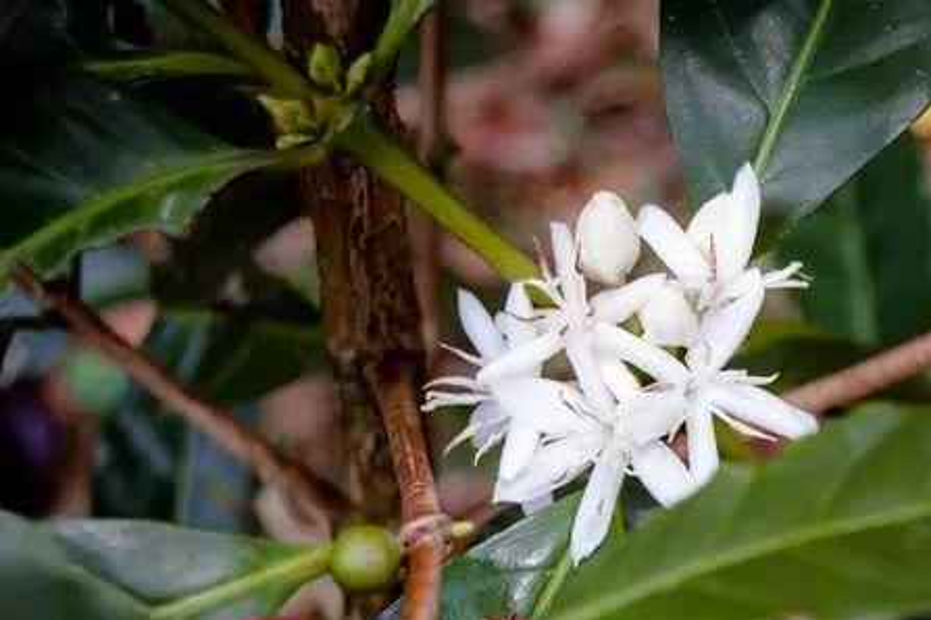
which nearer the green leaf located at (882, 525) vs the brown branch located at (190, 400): The green leaf.
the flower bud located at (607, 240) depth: 22 cm.
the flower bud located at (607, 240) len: 1 cm.
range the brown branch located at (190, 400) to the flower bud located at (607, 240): 7 cm.
